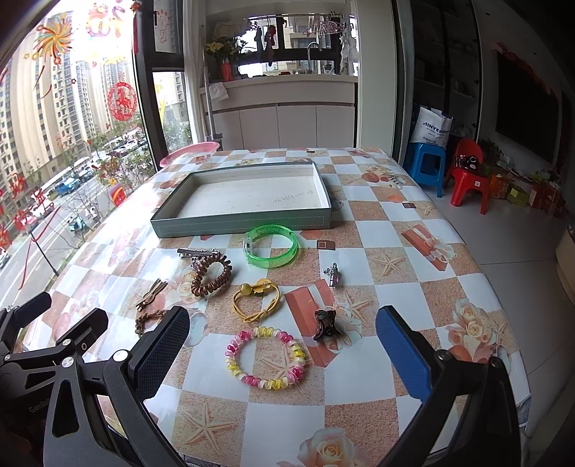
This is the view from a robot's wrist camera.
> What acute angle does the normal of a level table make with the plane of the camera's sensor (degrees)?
37°
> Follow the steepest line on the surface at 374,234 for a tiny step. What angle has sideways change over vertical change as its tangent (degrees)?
90°
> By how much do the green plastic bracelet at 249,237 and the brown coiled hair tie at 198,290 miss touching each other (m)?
0.022 m
